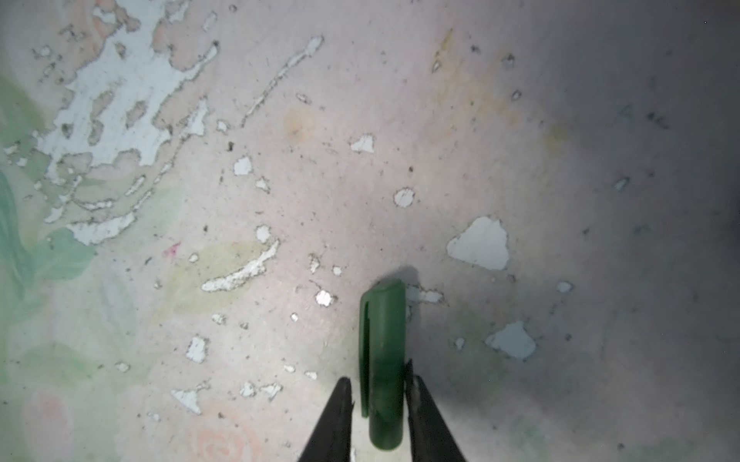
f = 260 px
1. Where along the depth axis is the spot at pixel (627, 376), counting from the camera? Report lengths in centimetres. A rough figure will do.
Roughly 9 centimetres.
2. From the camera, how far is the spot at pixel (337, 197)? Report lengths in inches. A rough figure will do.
Around 4 inches.
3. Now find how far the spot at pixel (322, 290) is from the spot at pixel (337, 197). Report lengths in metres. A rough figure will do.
About 0.03 metres, straight-line.
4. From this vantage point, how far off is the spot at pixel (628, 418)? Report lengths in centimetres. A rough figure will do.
That's 9 centimetres.
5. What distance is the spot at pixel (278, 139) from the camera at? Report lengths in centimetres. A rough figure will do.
I'd estimate 10 centimetres.
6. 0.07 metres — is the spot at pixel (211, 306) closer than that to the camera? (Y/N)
N.
